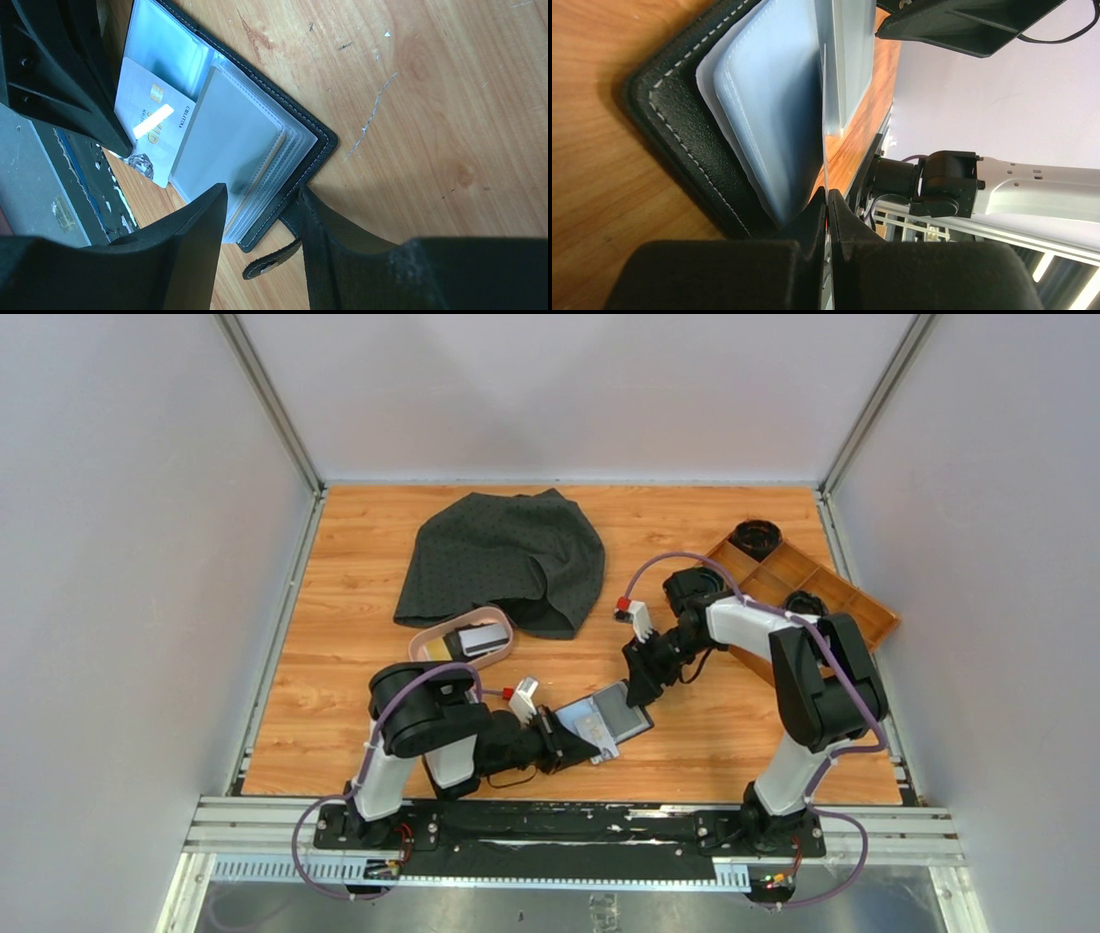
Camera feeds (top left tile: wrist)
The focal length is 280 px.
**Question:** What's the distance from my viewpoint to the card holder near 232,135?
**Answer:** 14.6 cm

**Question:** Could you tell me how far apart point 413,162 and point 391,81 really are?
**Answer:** 3.5 cm

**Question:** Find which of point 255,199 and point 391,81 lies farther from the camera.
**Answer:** point 255,199

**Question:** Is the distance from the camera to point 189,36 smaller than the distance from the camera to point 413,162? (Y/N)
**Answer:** N

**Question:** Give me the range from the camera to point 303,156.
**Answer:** 13.6 cm

